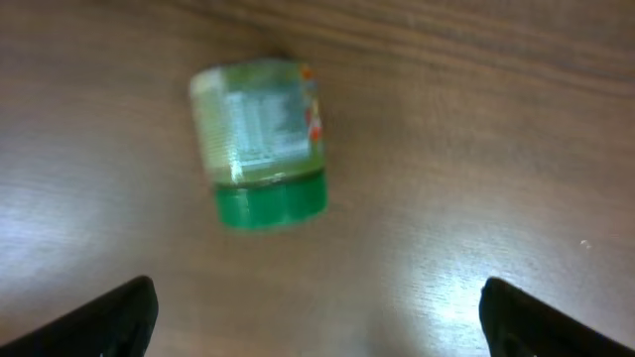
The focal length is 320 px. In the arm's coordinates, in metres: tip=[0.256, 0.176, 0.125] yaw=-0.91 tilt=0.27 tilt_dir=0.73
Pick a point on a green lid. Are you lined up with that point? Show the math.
Green lid: pixel (276, 204)
Where the gripper would land: (318, 219)
Gap right in the picture ≈ -0.021 m
Gap up in the picture ≈ 0.009 m
Picture right, in the arm's axes = (cos(yaw), sin(yaw)) = (cos(-0.91), sin(-0.91)) = (0.614, -0.790)
Picture up, in the arm's axes = (-sin(yaw), cos(yaw)) = (0.790, 0.614)
Move = gap right × picture right + gap up × picture up = -0.021 × (0.614, -0.790) + 0.009 × (0.790, 0.614) = (-0.006, 0.022) m
Target = tip + move = (0.256, 0.176) + (-0.006, 0.022) = (0.250, 0.198) m
Distance to move = √((-0.006)² + 0.022²) = 0.023 m
Lined up (within 0.02 m)? 0.023 ≥ 0.02, so no
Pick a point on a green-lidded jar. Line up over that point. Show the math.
Green-lidded jar: pixel (254, 98)
Where the gripper would land: (318, 219)
Gap right in the picture ≈ -0.031 m
Gap up in the picture ≈ 0.062 m
Picture right, in the arm's axes = (cos(yaw), sin(yaw)) = (cos(-0.91), sin(-0.91)) = (0.614, -0.790)
Picture up, in the arm's axes = (-sin(yaw), cos(yaw)) = (0.790, 0.614)
Move = gap right × picture right + gap up × picture up = -0.031 × (0.614, -0.790) + 0.062 × (0.790, 0.614) = (0.030, 0.063) m
Target = tip + move = (0.256, 0.176) + (0.030, 0.063) = (0.286, 0.239) m
Distance to move = √(0.030² + 0.063²) = 0.070 m
Lined up to begin with (within 0.02 m)? 0.070 ≥ 0.02, so no
